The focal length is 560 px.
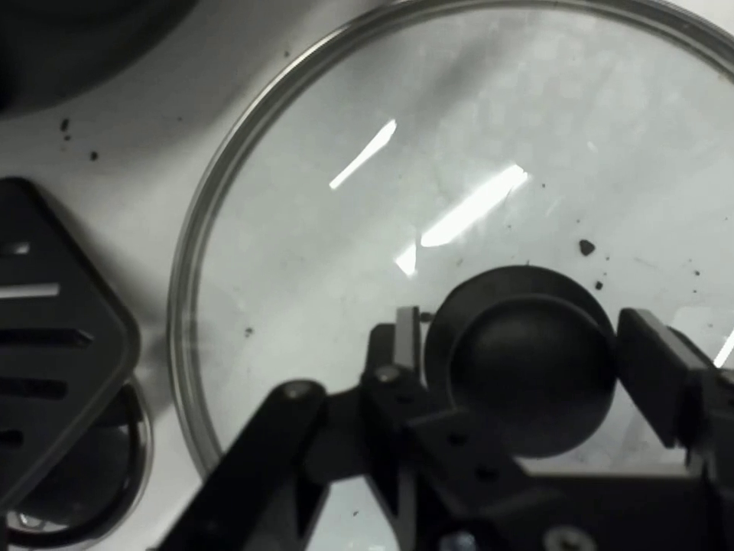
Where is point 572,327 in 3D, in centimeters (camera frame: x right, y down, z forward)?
(5.6, 1.4, 14.9)

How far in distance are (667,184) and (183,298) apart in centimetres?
18.6

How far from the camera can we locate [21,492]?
0.198 meters

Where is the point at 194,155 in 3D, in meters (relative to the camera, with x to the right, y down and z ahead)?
(-0.068, -0.047, 0.229)

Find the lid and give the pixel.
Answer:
[536, 230]

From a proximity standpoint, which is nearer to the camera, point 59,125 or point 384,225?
point 384,225

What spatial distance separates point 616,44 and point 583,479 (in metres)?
0.166

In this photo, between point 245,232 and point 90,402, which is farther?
point 245,232

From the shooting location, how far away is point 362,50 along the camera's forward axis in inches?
8.20

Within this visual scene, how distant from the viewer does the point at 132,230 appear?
0.773 ft

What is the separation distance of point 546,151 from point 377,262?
2.99 inches

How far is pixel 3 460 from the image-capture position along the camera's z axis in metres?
0.198

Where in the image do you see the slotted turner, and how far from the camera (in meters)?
(24,363), 0.203 meters

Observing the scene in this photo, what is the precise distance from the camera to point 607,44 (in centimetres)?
19.6

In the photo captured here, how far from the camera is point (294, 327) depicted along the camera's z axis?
8.84 inches

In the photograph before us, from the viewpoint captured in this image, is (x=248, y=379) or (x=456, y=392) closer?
(x=456, y=392)

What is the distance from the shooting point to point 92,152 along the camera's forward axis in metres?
0.236

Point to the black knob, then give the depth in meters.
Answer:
(534, 376), 0.149 meters

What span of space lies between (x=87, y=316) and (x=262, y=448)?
0.412 ft

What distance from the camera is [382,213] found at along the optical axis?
0.212 m
